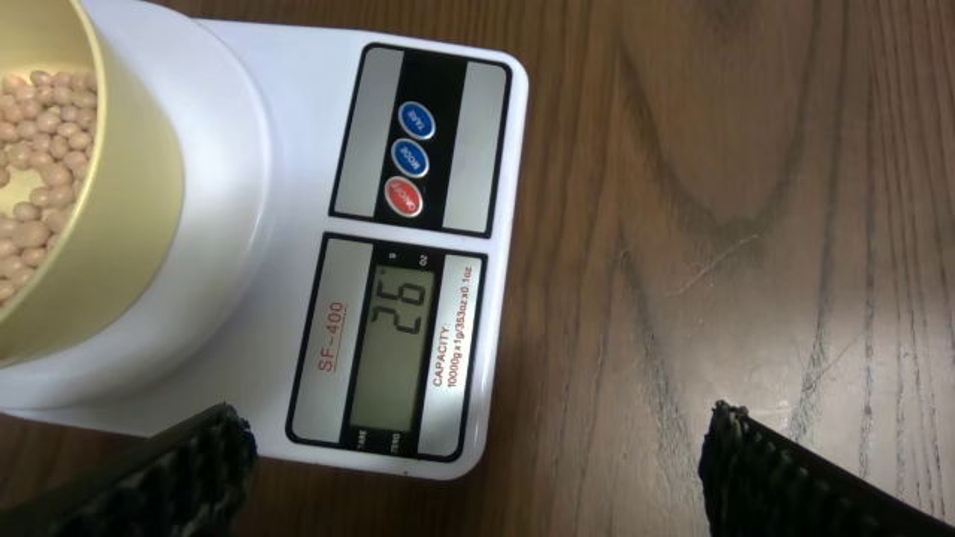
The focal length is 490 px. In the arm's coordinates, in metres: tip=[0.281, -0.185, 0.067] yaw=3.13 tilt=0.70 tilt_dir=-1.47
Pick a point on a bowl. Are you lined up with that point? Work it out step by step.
Bowl: at (94, 275)
Where the gripper would land, going straight down: (497, 418)
Error right in the picture ≈ -0.091 m
Error up in the picture ≈ 0.035 m
Picture right, in the arm's axes = (cos(yaw), sin(yaw)) = (cos(3.13), sin(3.13)) = (-1.000, 0.012)
Picture up, in the arm's axes = (-sin(yaw), cos(yaw)) = (-0.012, -1.000)
Move = error right * picture right + error up * picture up = -0.091 * (-1.000, 0.012) + 0.035 * (-0.012, -1.000) = (0.091, -0.036) m
Goal = tip + move = (0.281, -0.185) + (0.091, -0.036) = (0.372, -0.221) m
Length of the move = sqrt(0.091^2 + (-0.036)^2) = 0.098 m
Lined up (within 0.02 m)? 0.098 >= 0.02, so no
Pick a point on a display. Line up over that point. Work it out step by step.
Display: at (403, 285)
Where the gripper would land, going straight down: (497, 418)
Error right in the picture ≈ -0.031 m
Error up in the picture ≈ 0.044 m
Picture right, in the arm's axes = (cos(yaw), sin(yaw)) = (cos(3.13), sin(3.13)) = (-1.000, 0.012)
Picture up, in the arm's axes = (-sin(yaw), cos(yaw)) = (-0.012, -1.000)
Move = error right * picture right + error up * picture up = -0.031 * (-1.000, 0.012) + 0.044 * (-0.012, -1.000) = (0.030, -0.044) m
Goal = tip + move = (0.281, -0.185) + (0.030, -0.044) = (0.311, -0.229) m
Length of the move = sqrt(0.030^2 + (-0.044)^2) = 0.053 m
Lined up to begin with (within 0.02 m)? 0.053 >= 0.02, so no
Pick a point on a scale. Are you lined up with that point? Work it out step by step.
Scale: at (349, 129)
Where the gripper would land, going straight down: (497, 418)
Error right in the picture ≈ -0.051 m
Error up in the picture ≈ 0.099 m
Picture right, in the arm's axes = (cos(yaw), sin(yaw)) = (cos(3.13), sin(3.13)) = (-1.000, 0.012)
Picture up, in the arm's axes = (-sin(yaw), cos(yaw)) = (-0.012, -1.000)
Move = error right * picture right + error up * picture up = -0.051 * (-1.000, 0.012) + 0.099 * (-0.012, -1.000) = (0.050, -0.100) m
Goal = tip + move = (0.281, -0.185) + (0.050, -0.100) = (0.331, -0.285) m
Length of the move = sqrt(0.050^2 + (-0.100)^2) = 0.112 m
Lined up (within 0.02 m)? 0.112 >= 0.02, so no
